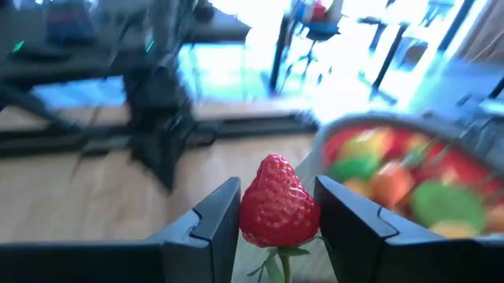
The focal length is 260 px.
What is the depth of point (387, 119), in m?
0.304
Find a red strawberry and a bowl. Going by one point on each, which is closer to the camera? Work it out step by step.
Red strawberry: at (277, 206), depth ≈ 8.3 cm
Bowl: at (402, 177), depth ≈ 20.8 cm
Compare the depths: 8.3 < 20.8
Closer: red strawberry
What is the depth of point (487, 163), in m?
0.260
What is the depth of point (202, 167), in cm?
52.4
